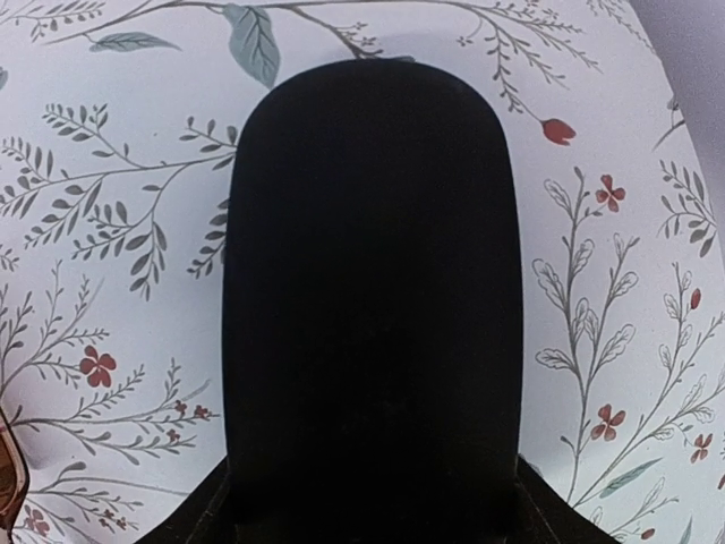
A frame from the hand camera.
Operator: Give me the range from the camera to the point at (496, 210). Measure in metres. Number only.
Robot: 0.080
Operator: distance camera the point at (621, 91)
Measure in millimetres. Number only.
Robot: 109
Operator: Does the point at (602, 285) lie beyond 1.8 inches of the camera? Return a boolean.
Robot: True
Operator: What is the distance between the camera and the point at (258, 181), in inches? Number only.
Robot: 3.1
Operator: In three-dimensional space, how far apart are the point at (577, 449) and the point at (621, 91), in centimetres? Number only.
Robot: 12.6
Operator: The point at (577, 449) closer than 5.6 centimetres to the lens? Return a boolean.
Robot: False
